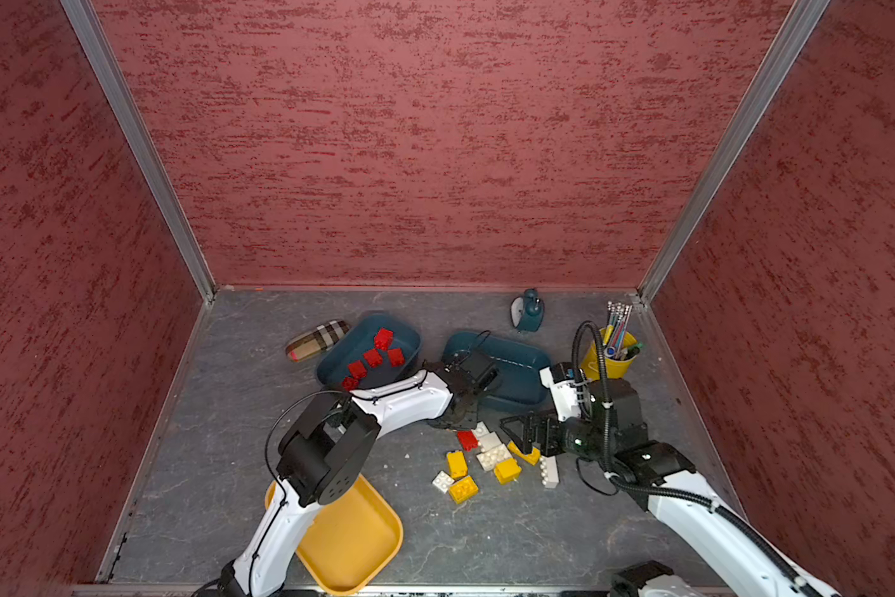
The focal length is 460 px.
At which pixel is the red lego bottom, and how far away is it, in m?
(384, 338), 1.098 m
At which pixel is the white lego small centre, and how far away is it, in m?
(443, 481), 0.895 m
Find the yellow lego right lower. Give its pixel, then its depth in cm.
(508, 470), 89.9 cm
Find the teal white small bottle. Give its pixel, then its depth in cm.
(527, 311), 110.3 cm
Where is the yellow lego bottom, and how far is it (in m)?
(462, 490), 0.888 m
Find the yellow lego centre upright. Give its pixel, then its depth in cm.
(457, 464), 90.0 cm
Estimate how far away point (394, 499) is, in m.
0.878
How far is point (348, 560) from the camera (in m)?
0.815
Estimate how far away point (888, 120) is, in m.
0.655
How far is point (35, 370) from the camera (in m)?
0.692
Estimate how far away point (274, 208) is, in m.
1.082
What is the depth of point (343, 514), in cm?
85.2
